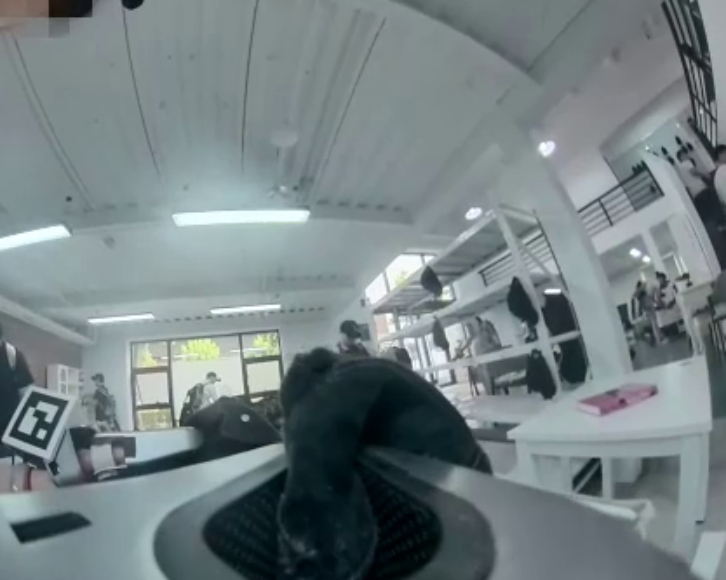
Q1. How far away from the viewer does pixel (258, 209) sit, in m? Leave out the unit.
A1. 2.068

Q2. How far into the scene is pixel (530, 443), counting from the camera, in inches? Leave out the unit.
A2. 27.5

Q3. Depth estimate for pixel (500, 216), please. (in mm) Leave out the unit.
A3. 1540

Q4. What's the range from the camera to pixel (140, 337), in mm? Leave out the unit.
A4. 4384

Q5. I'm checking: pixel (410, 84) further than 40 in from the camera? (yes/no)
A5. Yes.

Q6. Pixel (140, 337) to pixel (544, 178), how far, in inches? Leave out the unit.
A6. 270.1

